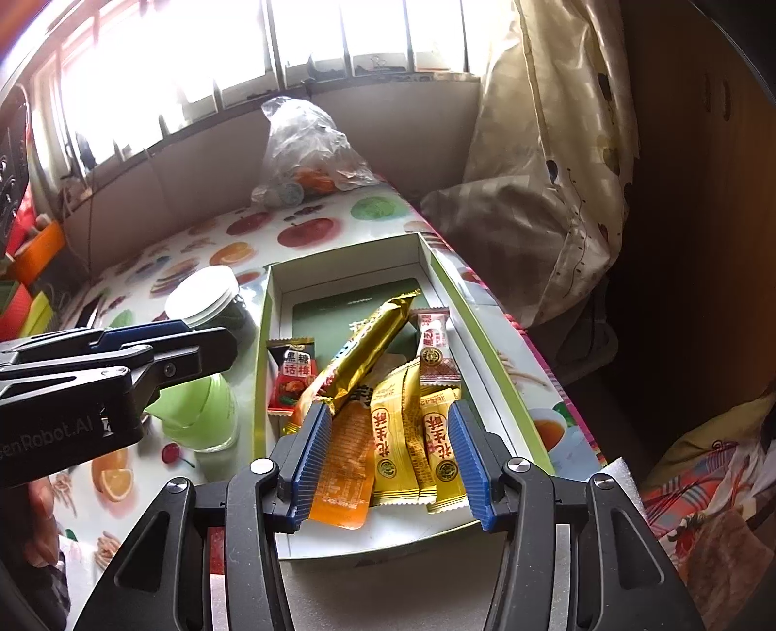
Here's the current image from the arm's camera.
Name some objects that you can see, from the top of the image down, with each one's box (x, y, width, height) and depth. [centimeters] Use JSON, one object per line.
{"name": "beige curtain", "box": [422, 0, 216, 326], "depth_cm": 48.2}
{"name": "clear plastic bag", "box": [252, 96, 127, 104], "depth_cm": 40.2}
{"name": "jar with white lid", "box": [165, 266, 91, 84], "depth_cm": 20.5}
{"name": "gold snack wrapper", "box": [284, 291, 136, 142], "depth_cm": 17.2}
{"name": "red snack packet", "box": [267, 337, 51, 78], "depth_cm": 20.2}
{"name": "orange snack packet", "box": [309, 354, 96, 175], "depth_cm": 14.8}
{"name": "yellow snack packet", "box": [371, 359, 65, 146], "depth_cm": 14.1}
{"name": "green plastic cup", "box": [146, 374, 92, 79], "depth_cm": 15.0}
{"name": "yellow snack packet", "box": [420, 388, 48, 125], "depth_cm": 13.5}

